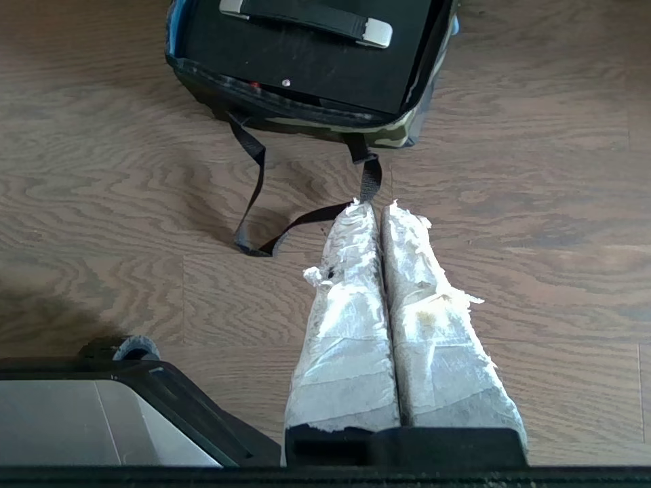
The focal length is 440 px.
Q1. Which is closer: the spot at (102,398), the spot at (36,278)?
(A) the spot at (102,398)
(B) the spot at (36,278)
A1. A

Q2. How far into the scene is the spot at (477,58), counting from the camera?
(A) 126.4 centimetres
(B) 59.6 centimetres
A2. B

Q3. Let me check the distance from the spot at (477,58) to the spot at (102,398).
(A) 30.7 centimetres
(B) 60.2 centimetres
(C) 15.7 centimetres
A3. B

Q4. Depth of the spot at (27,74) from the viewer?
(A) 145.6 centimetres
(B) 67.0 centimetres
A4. B

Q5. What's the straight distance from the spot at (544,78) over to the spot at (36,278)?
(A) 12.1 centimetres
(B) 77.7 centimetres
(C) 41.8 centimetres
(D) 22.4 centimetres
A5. B

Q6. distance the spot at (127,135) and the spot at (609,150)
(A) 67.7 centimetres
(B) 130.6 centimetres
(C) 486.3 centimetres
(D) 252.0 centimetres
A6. A

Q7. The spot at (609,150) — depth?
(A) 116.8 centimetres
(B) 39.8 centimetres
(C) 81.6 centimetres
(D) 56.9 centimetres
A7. D

